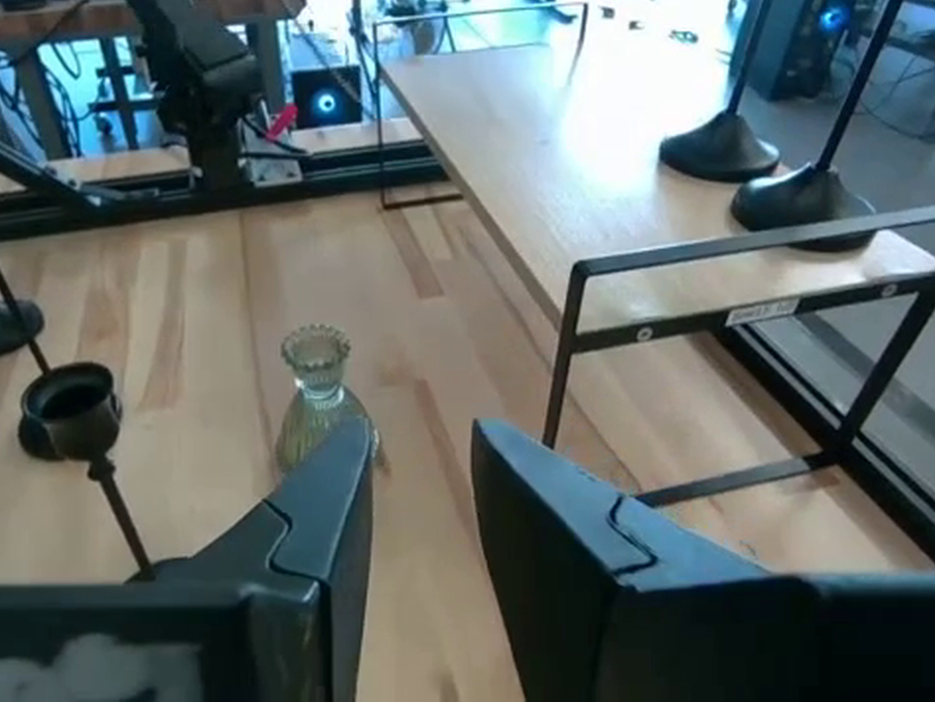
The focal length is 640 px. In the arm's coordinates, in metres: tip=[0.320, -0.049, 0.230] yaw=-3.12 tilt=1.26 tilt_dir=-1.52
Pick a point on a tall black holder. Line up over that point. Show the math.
Tall black holder: pixel (803, 198)
Going straight down, the gripper lands: below the image
Error right in the image ≈ 0.202 m
Error up in the image ≈ 0.225 m
Image right, in the arm's axes = (cos(yaw), sin(yaw)) = (cos(-3.12), sin(-3.12)) = (-1.000, -0.022)
Image up, in the arm's axes = (-sin(yaw), cos(yaw)) = (0.022, -1.000)
Move = error right * image right + error up * image up = 0.202 * (-1.000, -0.022) + 0.225 * (0.022, -1.000) = (-0.197, -0.229) m
Target = tip + move = (0.320, -0.049) + (-0.197, -0.229) = (0.123, -0.278) m
Length of the move = sqrt((-0.197)^2 + (-0.229)^2) = 0.302 m
Lined up before the move (within 0.02 m)? 0.302 >= 0.02, so no
